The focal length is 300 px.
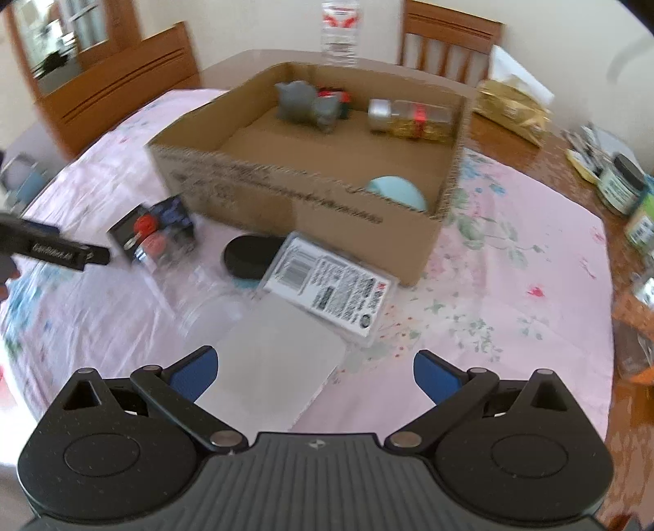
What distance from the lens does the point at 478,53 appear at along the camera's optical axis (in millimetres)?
769

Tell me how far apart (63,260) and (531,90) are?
59.4cm

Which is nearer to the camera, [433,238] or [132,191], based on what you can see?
[433,238]

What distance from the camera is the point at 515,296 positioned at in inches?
8.55

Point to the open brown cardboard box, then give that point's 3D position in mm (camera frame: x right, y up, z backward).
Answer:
[311,204], at (-4, 49, -195)

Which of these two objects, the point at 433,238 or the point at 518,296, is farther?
the point at 518,296

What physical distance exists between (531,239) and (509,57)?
0.999 ft

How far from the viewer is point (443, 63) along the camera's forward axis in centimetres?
86.5

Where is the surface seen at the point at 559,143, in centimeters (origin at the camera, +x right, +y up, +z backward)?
(44.2, 24.9, -37.7)

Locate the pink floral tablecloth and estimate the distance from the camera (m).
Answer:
(511, 286), 0.223 m

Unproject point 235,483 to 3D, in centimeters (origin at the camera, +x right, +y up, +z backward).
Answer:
(-1.4, -3.5, -4.3)

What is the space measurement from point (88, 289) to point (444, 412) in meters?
0.30

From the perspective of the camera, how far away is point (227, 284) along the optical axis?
230 millimetres

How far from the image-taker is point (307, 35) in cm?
104.6

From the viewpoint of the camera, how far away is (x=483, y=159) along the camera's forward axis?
32.1cm

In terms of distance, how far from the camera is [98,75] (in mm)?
389

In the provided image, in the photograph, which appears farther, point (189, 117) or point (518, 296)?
point (189, 117)

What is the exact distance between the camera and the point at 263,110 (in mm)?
345

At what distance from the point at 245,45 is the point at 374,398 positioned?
168.7 centimetres
